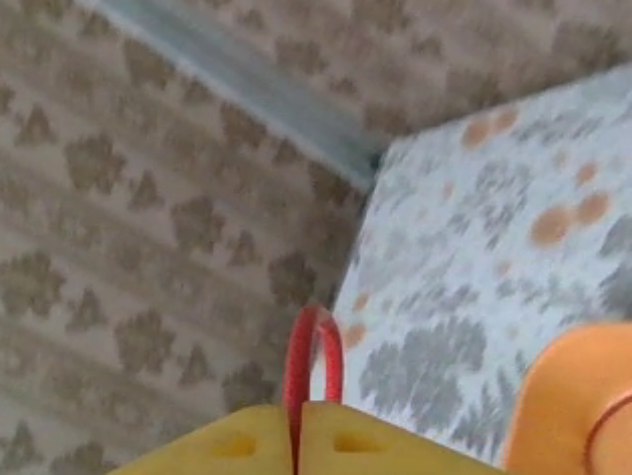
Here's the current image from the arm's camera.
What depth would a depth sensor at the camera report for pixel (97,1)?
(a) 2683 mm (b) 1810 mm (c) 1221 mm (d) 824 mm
(d)
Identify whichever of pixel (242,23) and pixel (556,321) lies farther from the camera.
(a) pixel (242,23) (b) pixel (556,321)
(a)
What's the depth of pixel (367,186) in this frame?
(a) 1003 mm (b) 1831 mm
(a)
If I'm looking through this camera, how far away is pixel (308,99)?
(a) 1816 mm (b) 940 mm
(b)
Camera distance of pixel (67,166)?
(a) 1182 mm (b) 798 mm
(b)
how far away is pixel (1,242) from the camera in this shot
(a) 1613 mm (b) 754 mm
(b)
